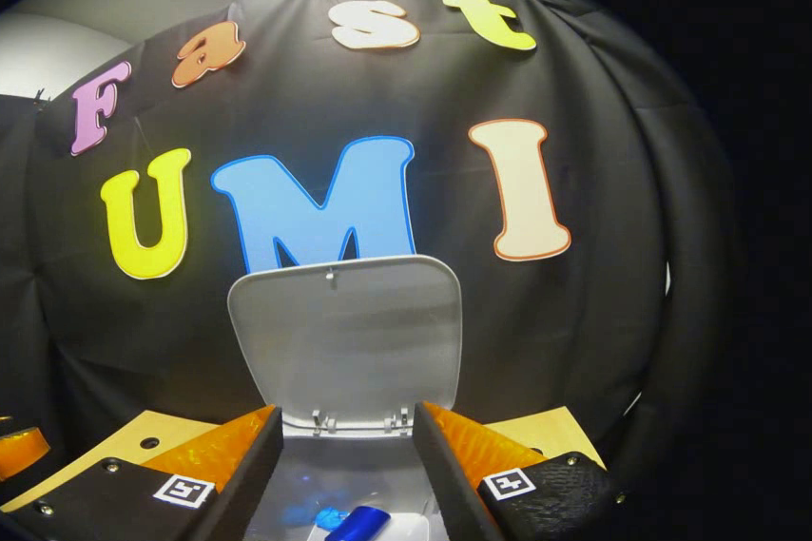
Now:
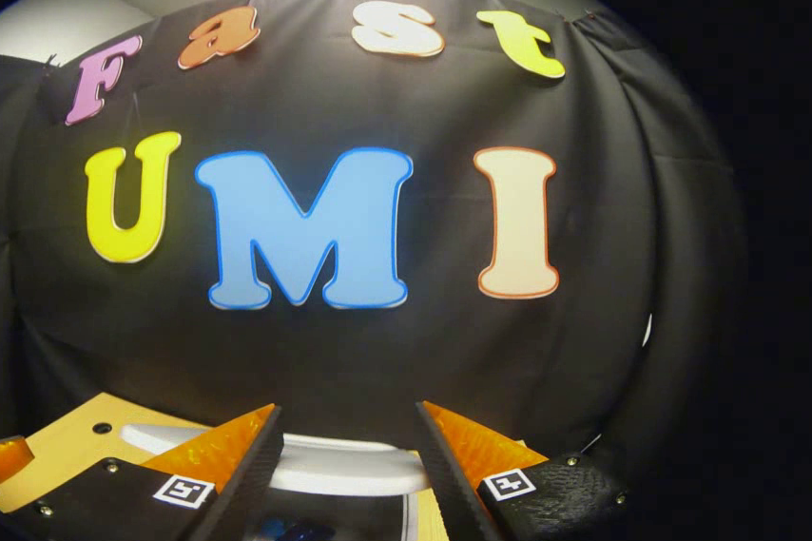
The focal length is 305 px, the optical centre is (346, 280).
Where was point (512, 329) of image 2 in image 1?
[535, 291]
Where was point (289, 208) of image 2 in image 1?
[305, 203]
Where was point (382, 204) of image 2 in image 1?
[391, 187]
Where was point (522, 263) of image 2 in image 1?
[533, 225]
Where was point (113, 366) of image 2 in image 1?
[154, 382]
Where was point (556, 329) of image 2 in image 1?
[579, 286]
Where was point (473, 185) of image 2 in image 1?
[473, 159]
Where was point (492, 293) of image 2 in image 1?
[509, 257]
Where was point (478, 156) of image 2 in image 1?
[473, 131]
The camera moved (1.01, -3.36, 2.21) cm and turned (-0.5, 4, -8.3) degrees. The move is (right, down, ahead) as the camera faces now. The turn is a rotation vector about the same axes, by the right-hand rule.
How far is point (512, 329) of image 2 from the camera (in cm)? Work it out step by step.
Same point in image 1: (535, 291)
Lens distortion: too large to triangulate
Depth by eye: about 50.5 cm
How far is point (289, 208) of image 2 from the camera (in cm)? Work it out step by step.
Same point in image 1: (305, 203)
Lens distortion: too large to triangulate
Depth by eye: about 46.8 cm
